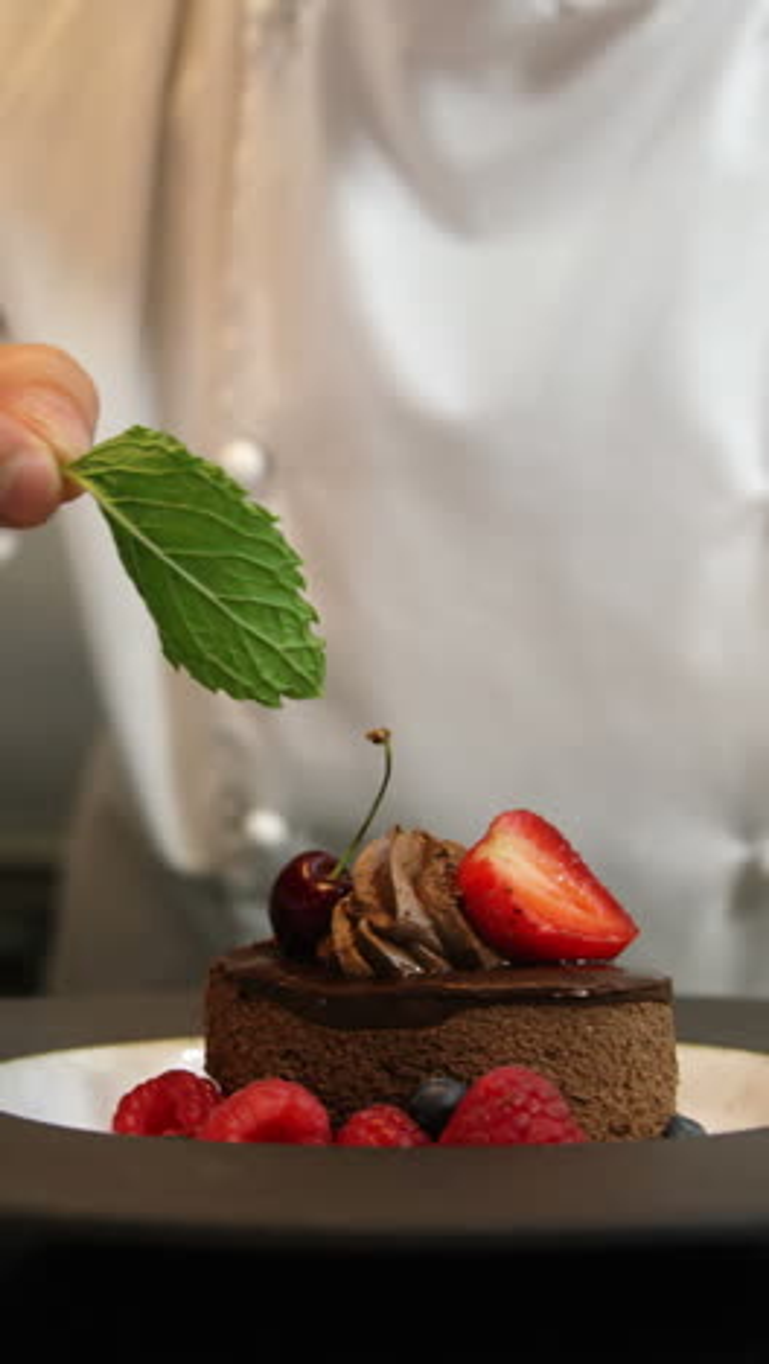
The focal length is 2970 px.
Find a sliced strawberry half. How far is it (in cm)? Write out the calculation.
Position in the image: (540, 896)
Endpoints: (473, 846), (618, 951)
Apparent size = sqrt((618 - 473)^2 + (951 - 846)^2) = 179 px
Real size: about 3.0 cm
Depth = focal length * real size / apparent size = 2970 * 3.0 / 179 = 49.8 cm
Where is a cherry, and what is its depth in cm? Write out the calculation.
Position in the image: (318, 881)
Endpoints: (281, 948), (388, 730)
Apparent size = sqrt((388 - 281)^2 + (948 - 730)^2) = 243 px
Real size: about 4.1 cm
Depth = focal length * real size / apparent size = 2970 * 4.1 / 243 = 50.1 cm
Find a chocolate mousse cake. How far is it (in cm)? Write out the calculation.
Position in the image: (438, 1004)
Endpoints: (211, 969), (671, 1044)
Apparent size = sqrt((671 - 211)^2 + (1044 - 969)^2) = 466 px
Real size: about 7.7 cm
Depth = focal length * real size / apparent size = 2970 * 7.7 / 466 = 49.1 cm
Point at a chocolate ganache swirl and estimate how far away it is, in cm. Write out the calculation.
Position in the image: (403, 913)
Endpoints: (359, 977), (447, 840)
Apparent size = sqrt((447 - 359)^2 + (977 - 840)^2) = 163 px
Real size: about 2.7 cm
Depth = focal length * real size / apparent size = 2970 * 2.7 / 163 = 49.2 cm
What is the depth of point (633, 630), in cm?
62.1
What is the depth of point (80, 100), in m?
0.620
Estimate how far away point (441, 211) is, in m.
0.623
